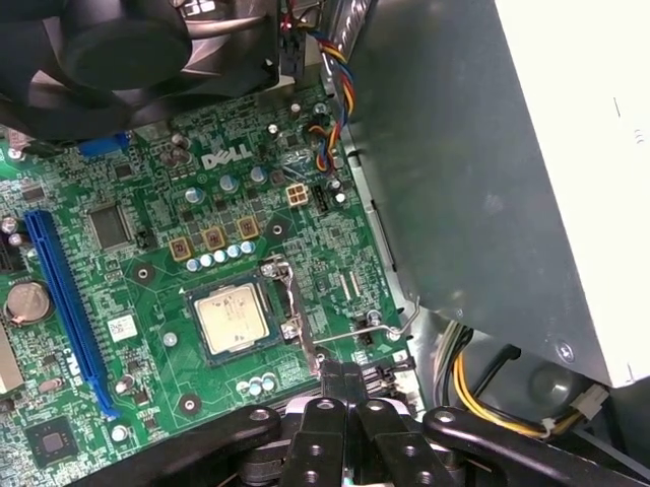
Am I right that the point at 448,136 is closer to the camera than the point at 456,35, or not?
no
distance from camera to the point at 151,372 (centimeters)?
I'd say 21.5 centimetres.
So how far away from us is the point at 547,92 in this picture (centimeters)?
I'd estimate 8.7 centimetres.
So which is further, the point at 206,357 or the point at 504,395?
The point at 504,395.
